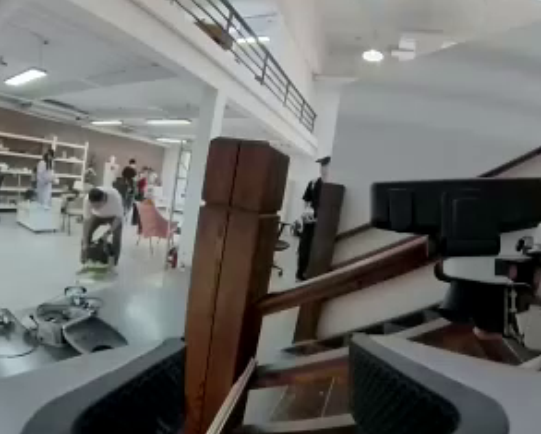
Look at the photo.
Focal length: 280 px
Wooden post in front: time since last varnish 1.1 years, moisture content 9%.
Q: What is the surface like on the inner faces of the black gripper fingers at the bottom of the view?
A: They have a textured, grid-like pattern.
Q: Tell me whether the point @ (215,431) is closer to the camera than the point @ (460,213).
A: No.
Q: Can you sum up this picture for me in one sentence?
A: A bright indoor space with a wooden staircase in front, an upper level with a dark railing, and a few people in the background.
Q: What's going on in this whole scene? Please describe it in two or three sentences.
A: The view looks past black gripper parts toward a dark wooden post and stair rail in a large, white-walled room. On the left, a person in a light top is bending over something near the floor, with shelves and other people farther back. Ceiling lights are on, and a dark railing runs along an upper level.
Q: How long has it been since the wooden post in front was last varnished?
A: It was last varnished 1.1 years ago.
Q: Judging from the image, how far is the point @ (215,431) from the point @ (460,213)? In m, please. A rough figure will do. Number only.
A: 0.6
